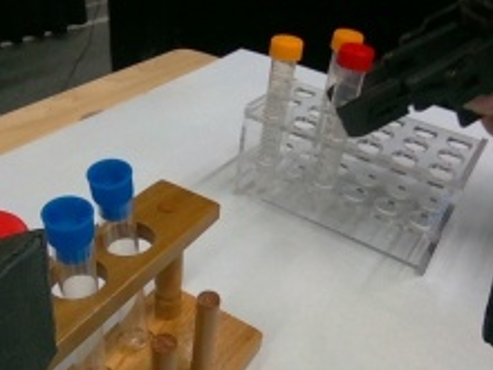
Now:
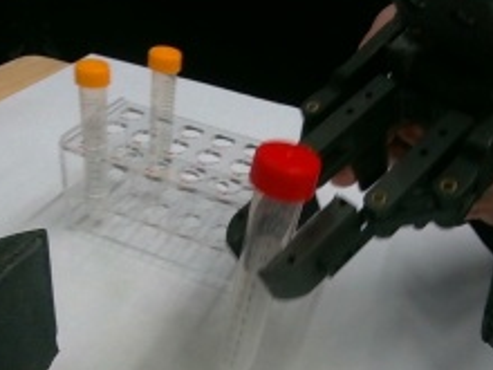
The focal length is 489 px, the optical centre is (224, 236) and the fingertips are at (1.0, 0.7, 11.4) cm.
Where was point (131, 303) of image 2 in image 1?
[296, 261]
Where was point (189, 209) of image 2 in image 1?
[359, 181]
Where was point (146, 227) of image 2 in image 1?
[309, 197]
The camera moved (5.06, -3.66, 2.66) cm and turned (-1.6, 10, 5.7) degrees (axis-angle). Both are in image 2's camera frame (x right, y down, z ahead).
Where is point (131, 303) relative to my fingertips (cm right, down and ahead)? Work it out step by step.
Same point in image 1: (296, 261)
Lens distortion: small
Without the rotation = (296, 261) rotated by (1.6, -10, -5.7) degrees = (212, 244)
Disparity in x = 212 - 131 = 81 px
Pixels from centre = 212 - 224 = -12 px
Depth = (focal length × move right - pixels from centre × move ahead) / disparity = (489 × 5.06 - (-12) × 2.66) / 81 = (2474.34 - (-31.92)) / 81 = 2506.26 / 81 = 30.9 cm
Right of the camera = (x - centre x) × depth / focal length = (131 - 224) × 30.9 / 489 = -5.9 cm
Down from the camera = (y - centre y) × depth / focal length = (303 - 236) × 30.9 / 489 = 4.2 cm
Offset = (right, down, depth) - fingertips = (-5.9, 4.2, 30.9) - (1.0, 0.7, 11.4) = (-6.9, 3.5, 19.5) cm
Between the fingers? no
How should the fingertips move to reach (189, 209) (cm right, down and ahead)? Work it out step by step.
Same point in image 1: (359, 181)
Lens distortion: small
Without the rotation = (359, 181) rotated by (1.6, -10, -5.7) degrees = (264, 160)
Disparity in x = 264 - 189 = 75 px
Pixels from centre = 264 - 224 = 40 px
Depth = (focal length × move right - pixels from centre × move ahead) / disparity = (489 × 5.06 - 40 × 2.66) / 75 = (2474.34 - 106.4) / 75 = 2367.94 / 75 = 31.6 cm
Right of the camera = (x - centre x) × depth / focal length = (189 - 224) × 31.6 / 489 = -2.3 cm
Down from the camera = (y - centre y) × depth / focal length = (209 - 236) × 31.6 / 489 = -1.7 cm
Offset = (right, down, depth) - fingertips = (-2.3, -1.7, 31.6) - (1.0, 0.7, 11.4) = (-3.3, -2.4, 20.2) cm
Between the fingers? no
